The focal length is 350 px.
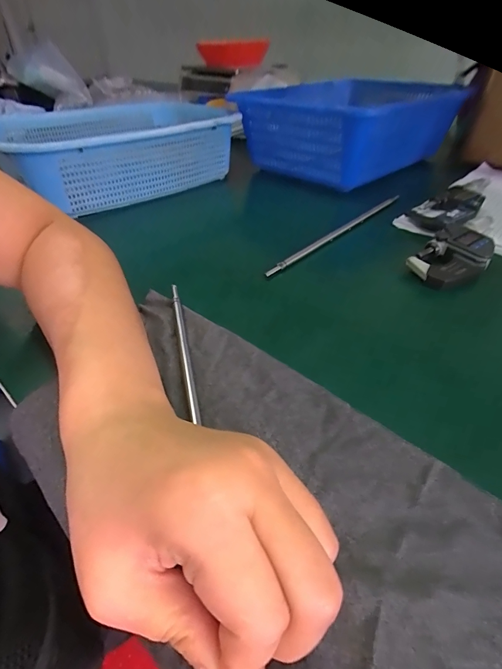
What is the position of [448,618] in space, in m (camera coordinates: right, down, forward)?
(0.073, 0.105, 0.129)

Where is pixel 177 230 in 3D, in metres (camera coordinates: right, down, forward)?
(-0.121, -0.172, 0.577)

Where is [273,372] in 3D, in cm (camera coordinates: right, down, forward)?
(1.5, 2.5, 22.5)

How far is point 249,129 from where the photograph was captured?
52.0 centimetres

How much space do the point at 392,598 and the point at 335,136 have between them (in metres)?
0.45

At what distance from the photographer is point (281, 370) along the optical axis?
0.741 feet

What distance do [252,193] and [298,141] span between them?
0.391ft

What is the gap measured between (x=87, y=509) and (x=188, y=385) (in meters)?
0.10

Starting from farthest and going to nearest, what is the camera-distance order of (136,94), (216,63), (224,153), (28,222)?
(136,94) → (216,63) → (224,153) → (28,222)

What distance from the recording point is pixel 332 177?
48.5 centimetres

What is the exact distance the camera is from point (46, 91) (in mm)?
871

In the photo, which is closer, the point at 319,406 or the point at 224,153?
the point at 319,406

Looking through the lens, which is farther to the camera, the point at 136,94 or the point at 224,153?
the point at 136,94

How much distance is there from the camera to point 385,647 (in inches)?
4.84

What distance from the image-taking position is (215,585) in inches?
3.84

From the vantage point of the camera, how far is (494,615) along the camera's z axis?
131mm

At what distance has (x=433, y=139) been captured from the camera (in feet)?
2.07

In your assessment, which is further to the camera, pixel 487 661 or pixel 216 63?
pixel 216 63

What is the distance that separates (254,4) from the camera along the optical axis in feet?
2.27

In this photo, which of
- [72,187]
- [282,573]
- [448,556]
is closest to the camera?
[282,573]

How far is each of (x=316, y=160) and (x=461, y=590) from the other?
1.598ft

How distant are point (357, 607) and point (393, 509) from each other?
44 mm

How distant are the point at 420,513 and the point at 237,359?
131 mm
